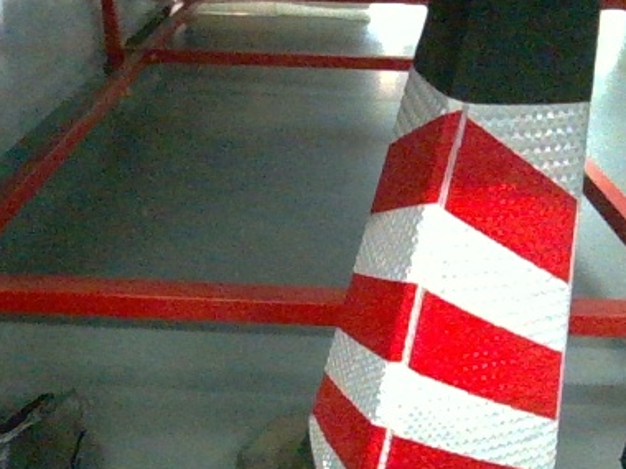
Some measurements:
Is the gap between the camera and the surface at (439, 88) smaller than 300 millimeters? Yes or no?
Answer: no
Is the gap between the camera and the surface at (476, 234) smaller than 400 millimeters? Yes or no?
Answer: no
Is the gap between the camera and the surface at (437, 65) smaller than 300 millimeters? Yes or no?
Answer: no
